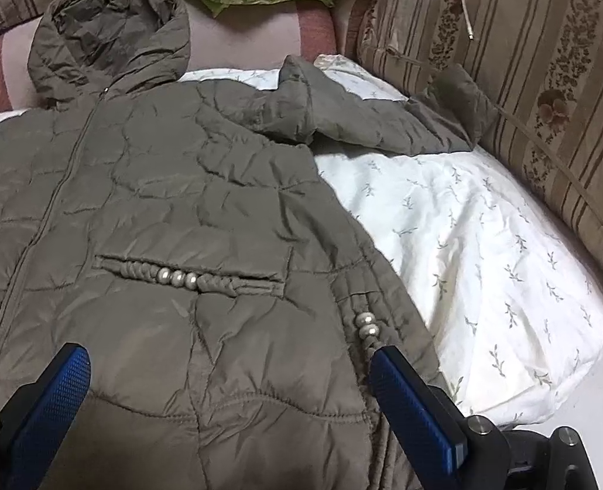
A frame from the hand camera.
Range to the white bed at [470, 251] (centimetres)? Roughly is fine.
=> 29
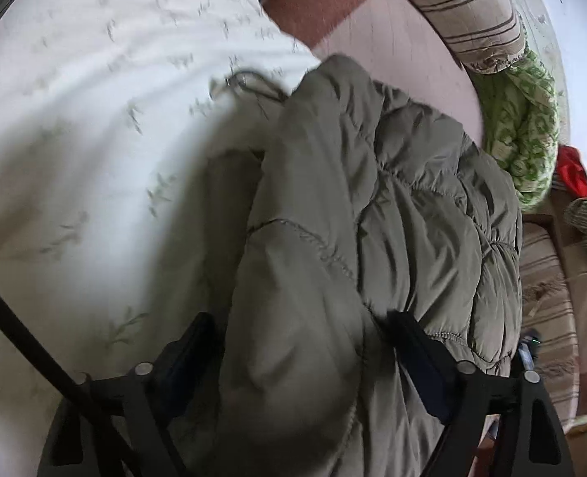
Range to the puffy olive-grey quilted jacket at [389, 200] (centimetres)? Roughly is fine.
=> 12
